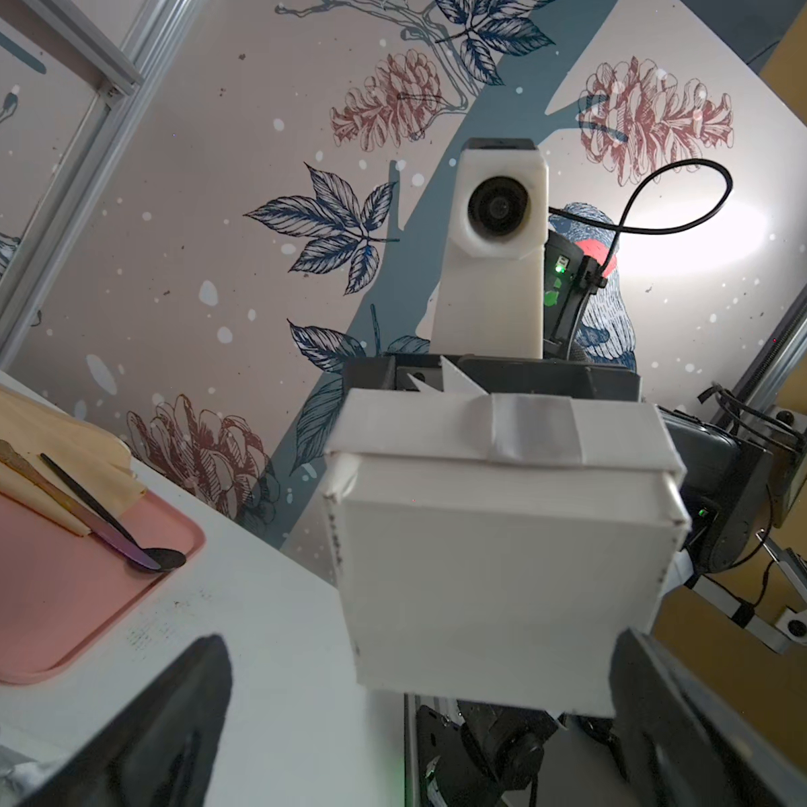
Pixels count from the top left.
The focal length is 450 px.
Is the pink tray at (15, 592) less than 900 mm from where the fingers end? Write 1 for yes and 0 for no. 1
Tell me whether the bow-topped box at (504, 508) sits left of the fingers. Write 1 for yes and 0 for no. 0
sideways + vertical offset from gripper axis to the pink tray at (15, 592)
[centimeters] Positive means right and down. -33.0, 21.5
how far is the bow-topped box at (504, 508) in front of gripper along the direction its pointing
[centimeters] 0.7
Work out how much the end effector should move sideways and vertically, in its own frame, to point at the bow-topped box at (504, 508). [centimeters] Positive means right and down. 1.7, -3.0
